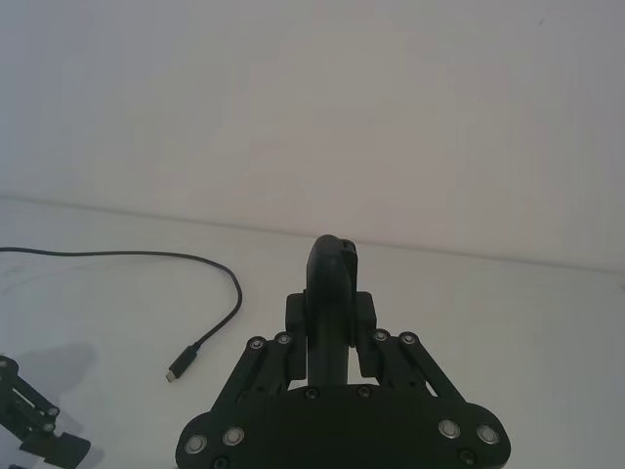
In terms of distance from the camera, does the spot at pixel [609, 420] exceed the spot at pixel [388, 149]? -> Nope
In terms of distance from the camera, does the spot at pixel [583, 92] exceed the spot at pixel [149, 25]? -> Nope
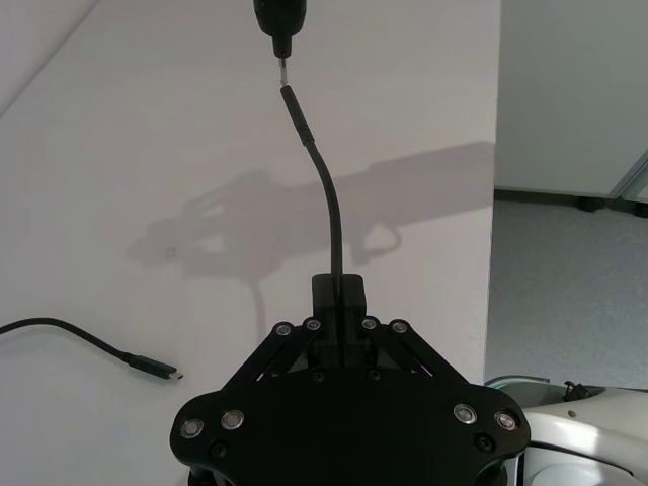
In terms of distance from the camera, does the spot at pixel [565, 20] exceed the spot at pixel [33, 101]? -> Yep
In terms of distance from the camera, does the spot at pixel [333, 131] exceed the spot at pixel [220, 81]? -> Nope
